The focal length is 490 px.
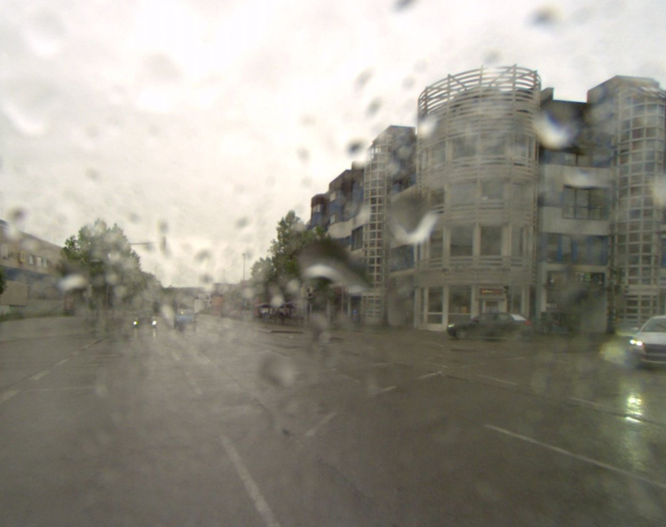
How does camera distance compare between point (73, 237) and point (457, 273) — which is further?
point (73, 237)

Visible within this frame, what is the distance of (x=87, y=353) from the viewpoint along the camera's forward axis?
16363mm

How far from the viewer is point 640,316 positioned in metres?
37.8

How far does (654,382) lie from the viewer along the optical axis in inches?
510

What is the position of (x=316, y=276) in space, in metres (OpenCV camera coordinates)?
(-2.15, 1.33, 48.67)

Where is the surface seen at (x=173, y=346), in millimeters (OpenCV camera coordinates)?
(-6728, 3434, 19183)

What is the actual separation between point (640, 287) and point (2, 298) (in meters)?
60.3

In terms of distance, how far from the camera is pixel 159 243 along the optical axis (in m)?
30.9

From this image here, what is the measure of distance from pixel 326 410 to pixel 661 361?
10982 millimetres

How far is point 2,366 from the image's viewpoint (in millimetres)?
12353

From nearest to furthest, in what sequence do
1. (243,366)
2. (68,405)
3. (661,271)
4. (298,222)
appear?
(68,405)
(243,366)
(661,271)
(298,222)

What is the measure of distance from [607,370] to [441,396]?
7.66 meters

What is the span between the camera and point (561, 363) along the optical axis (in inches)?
666

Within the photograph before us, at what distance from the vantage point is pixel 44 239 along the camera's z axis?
62827mm

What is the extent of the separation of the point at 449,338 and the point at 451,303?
5.57 meters

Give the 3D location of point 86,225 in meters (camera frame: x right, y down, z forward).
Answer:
(-23.28, -3.67, 42.59)

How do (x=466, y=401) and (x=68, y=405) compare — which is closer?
(x=68, y=405)

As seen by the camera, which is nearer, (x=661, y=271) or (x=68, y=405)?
(x=68, y=405)

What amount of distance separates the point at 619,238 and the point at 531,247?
19.7ft

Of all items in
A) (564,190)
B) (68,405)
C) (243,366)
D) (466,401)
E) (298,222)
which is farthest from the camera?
(298,222)

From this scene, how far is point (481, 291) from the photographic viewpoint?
3493 cm

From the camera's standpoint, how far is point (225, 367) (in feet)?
44.2

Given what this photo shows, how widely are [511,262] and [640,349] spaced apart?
20.0m
